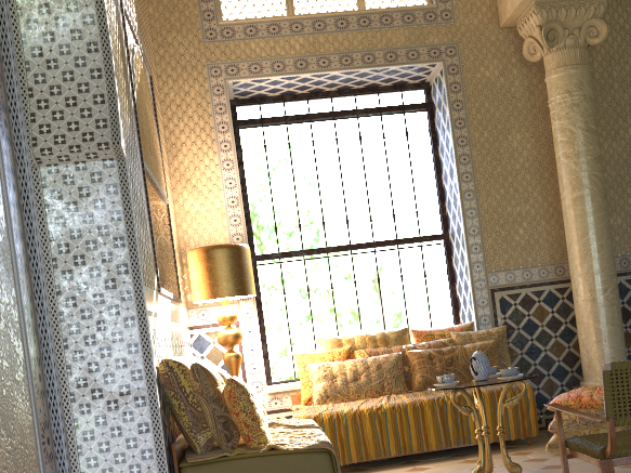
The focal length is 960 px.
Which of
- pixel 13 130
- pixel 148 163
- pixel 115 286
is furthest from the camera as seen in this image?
pixel 148 163

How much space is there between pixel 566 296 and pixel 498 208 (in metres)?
1.48

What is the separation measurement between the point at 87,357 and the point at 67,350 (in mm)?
149

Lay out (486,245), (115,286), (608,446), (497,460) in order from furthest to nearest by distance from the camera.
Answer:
(486,245) → (497,460) → (115,286) → (608,446)

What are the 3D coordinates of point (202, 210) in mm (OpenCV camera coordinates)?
(-1406, -312, 12369)

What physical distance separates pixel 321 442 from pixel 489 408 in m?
3.71

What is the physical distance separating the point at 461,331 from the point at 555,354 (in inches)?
53.8

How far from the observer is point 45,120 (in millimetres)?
7265

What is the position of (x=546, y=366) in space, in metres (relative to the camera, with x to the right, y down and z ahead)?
(3.05, 1.71, 12.41)

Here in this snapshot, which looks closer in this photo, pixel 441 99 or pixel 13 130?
pixel 13 130

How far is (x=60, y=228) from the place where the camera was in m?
7.27

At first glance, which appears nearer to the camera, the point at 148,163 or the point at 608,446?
the point at 608,446

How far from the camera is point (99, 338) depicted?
23.6 feet

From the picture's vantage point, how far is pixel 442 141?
1332 centimetres

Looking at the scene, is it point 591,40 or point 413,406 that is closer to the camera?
point 413,406

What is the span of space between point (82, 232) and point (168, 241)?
385cm

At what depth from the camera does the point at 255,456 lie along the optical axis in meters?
7.53

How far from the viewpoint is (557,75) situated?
39.3 feet

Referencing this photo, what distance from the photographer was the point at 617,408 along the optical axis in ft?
19.4

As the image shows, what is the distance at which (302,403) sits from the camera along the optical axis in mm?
11650

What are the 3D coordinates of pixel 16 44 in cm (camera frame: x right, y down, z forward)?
(-215, -137, 736)

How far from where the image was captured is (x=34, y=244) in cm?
381

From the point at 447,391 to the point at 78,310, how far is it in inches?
214
